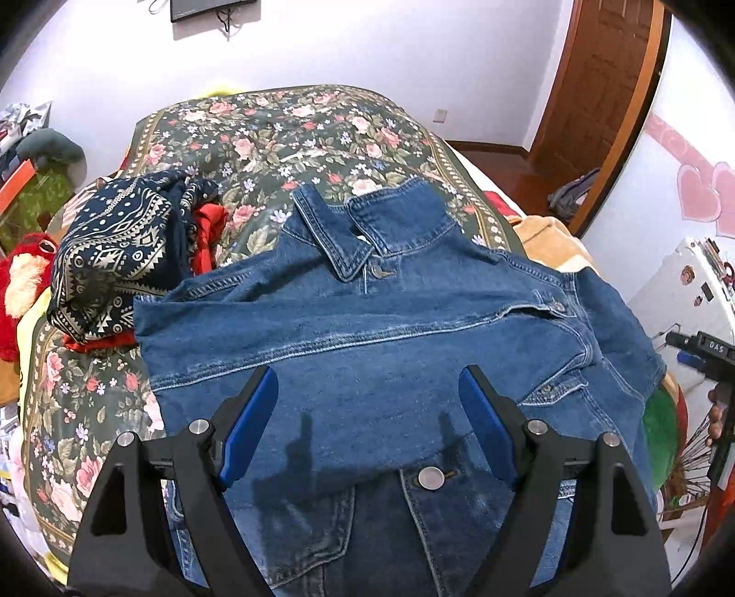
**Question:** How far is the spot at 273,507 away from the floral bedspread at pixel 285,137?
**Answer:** 54.2 cm

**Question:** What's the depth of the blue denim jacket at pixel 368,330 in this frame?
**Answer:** 21.3 cm

